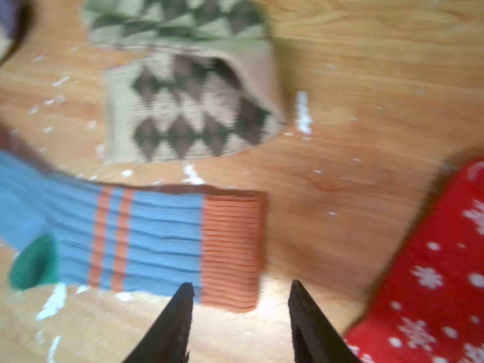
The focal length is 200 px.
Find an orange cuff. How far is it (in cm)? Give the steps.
Location: (230, 251)
Endpoints: (201, 250), (263, 253)
Apparent span = √((263 - 201)² + (253 - 250)²) = 62 px
True span ≈ 4.5 cm
Distance = focal length · true span / apparent span = 200 · 4.5 / 62 = 14.5 cm
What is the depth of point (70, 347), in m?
0.165
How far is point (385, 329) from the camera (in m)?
0.117
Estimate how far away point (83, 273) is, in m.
0.160
